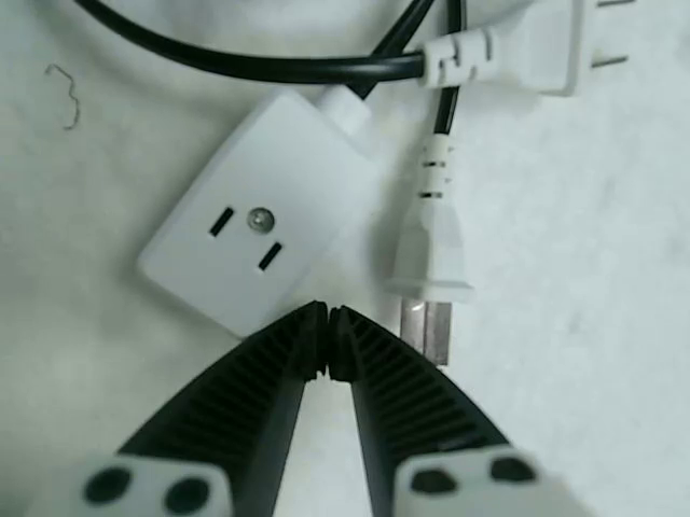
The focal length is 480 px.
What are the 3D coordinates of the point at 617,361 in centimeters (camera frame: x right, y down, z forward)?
(7.5, 3.0, 14.1)

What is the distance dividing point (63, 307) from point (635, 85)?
155mm

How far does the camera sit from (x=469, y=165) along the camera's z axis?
125mm

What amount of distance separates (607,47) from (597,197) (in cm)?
3.8

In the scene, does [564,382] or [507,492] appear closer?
[507,492]

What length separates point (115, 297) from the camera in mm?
121

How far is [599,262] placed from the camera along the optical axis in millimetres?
134

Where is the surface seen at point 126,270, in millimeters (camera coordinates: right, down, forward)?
(-57, 3, 120)

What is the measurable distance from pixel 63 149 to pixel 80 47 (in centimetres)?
2.3

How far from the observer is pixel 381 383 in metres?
0.10

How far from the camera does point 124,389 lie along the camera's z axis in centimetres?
12.6

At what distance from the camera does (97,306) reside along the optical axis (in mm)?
121

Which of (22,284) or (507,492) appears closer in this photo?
(507,492)

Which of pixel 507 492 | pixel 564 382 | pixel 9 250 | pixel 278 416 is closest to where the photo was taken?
pixel 507 492

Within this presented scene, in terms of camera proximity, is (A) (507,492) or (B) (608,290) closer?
(A) (507,492)

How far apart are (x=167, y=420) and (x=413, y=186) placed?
77 mm

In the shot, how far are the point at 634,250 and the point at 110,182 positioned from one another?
0.14m

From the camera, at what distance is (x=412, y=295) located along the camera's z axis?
0.12m

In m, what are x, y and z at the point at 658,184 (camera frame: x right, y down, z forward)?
(0.081, -0.020, 0.132)

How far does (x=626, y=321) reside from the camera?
0.455ft

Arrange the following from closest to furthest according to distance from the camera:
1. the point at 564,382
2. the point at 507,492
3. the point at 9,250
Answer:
the point at 507,492 < the point at 9,250 < the point at 564,382

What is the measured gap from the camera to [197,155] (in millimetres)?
117

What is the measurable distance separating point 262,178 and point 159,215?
36 millimetres
